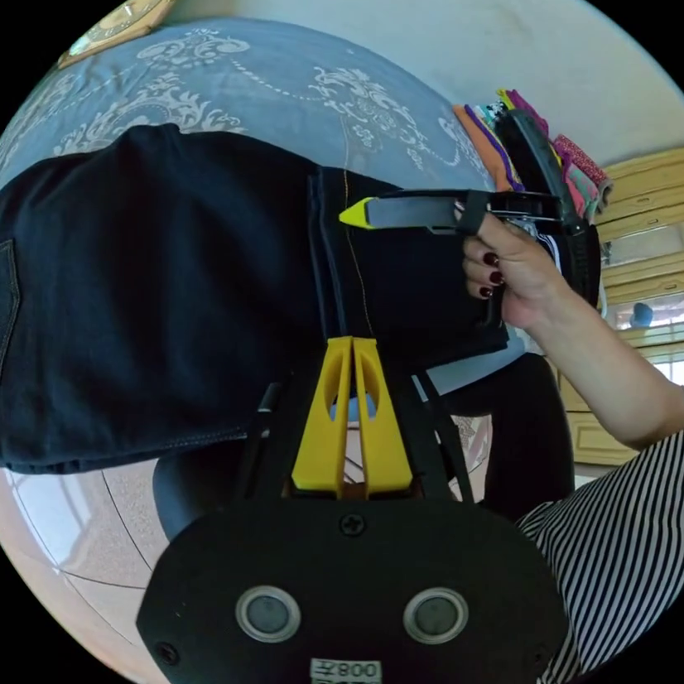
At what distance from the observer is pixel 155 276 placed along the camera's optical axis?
0.200m

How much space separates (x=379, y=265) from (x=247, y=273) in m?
0.190

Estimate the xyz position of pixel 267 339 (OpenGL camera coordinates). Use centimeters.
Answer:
(-8.2, 0.3, -25.0)

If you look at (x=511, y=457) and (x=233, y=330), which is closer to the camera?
(x=233, y=330)

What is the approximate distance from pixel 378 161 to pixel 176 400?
56.7 centimetres

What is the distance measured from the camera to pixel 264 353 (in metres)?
0.246

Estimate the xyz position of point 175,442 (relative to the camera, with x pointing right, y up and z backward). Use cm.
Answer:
(-15.9, -9.3, -17.6)

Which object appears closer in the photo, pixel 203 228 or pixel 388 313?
pixel 203 228

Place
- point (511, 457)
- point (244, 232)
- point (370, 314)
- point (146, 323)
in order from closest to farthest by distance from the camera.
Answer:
1. point (146, 323)
2. point (244, 232)
3. point (370, 314)
4. point (511, 457)

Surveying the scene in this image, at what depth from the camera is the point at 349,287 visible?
0.309 m

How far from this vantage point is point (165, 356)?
19.3cm

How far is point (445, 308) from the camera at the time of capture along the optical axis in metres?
0.384

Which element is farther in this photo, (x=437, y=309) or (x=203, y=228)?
(x=437, y=309)

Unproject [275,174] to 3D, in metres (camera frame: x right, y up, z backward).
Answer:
(-0.095, 0.234, -0.271)

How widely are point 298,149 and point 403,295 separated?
0.328 meters

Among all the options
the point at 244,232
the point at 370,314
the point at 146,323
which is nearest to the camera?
the point at 146,323

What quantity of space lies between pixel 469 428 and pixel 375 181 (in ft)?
6.568

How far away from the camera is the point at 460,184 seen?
0.604 metres

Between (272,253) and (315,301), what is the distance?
3.14 inches

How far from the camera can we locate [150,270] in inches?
7.76

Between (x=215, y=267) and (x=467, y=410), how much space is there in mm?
885

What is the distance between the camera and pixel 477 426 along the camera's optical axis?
1.795 m

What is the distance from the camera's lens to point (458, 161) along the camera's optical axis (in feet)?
2.111
